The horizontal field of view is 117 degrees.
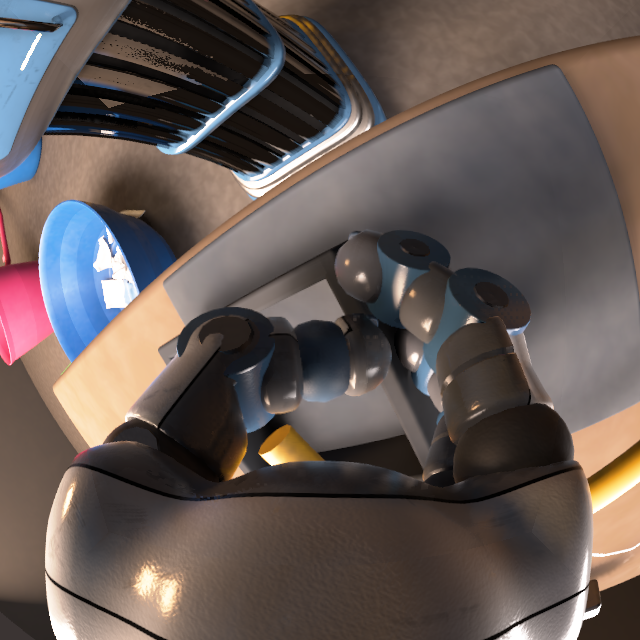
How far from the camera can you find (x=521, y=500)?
3.3 centimetres

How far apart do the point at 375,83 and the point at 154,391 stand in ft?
3.35

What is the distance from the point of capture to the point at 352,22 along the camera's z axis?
672 mm

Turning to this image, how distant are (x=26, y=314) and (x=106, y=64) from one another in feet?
6.29

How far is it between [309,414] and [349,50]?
1.05 m

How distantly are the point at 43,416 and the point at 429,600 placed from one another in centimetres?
444.1

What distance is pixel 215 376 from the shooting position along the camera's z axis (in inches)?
2.61

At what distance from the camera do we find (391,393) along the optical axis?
112 mm

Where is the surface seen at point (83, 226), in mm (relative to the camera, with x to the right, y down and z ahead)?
(-1054, -417, 1074)

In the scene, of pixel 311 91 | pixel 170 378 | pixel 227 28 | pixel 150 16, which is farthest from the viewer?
pixel 311 91

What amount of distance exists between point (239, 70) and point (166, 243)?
96.0 centimetres

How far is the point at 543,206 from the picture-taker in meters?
0.10

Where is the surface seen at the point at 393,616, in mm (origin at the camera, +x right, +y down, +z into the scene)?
(7, 29, 20)

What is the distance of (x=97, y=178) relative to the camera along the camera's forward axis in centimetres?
119.9

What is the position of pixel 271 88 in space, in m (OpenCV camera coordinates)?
(-0.081, -0.386, 0.419)

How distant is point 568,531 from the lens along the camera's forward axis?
1.05 inches

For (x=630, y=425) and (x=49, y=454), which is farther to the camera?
(x=49, y=454)

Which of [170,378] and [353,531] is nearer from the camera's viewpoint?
[353,531]

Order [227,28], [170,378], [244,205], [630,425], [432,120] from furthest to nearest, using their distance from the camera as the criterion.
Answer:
1. [244,205]
2. [227,28]
3. [630,425]
4. [432,120]
5. [170,378]

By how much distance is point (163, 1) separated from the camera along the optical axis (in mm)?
176

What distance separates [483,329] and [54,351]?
120.61 inches

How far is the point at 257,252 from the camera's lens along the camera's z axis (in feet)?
0.48

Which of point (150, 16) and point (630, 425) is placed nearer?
point (630, 425)
